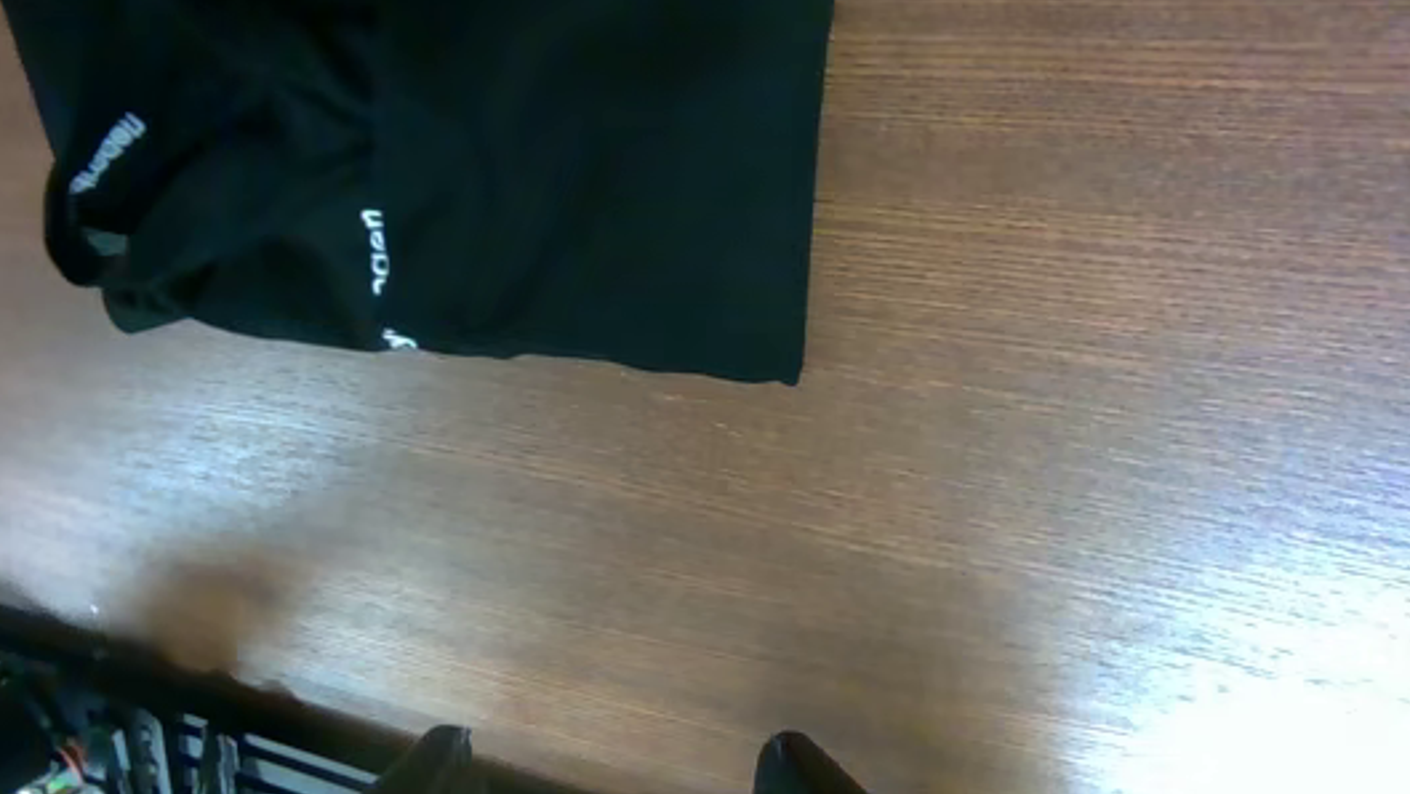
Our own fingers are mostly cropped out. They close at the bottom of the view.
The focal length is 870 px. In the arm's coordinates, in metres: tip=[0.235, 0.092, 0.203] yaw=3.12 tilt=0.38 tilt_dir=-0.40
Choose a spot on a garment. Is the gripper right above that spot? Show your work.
Garment: pixel (481, 166)
Going straight down, the gripper lands at: (841, 387)
Gap right in the image ~ -0.110 m
Gap up in the image ~ 0.070 m
Image right, in the arm's axes = (cos(yaw), sin(yaw)) = (cos(3.12), sin(3.12)) = (-1.000, 0.022)
Image up, in the arm's axes = (-sin(yaw), cos(yaw)) = (-0.022, -1.000)
Move = gap right * image right + gap up * image up = -0.110 * (-1.000, 0.022) + 0.070 * (-0.022, -1.000) = (0.108, -0.072) m
Goal = tip + move = (0.235, 0.092) + (0.108, -0.072) = (0.343, 0.020) m
Length of the move = sqrt(0.108**2 + (-0.072)**2) = 0.130 m
Lined up (within 0.02 m)? 0.130 >= 0.02, so no
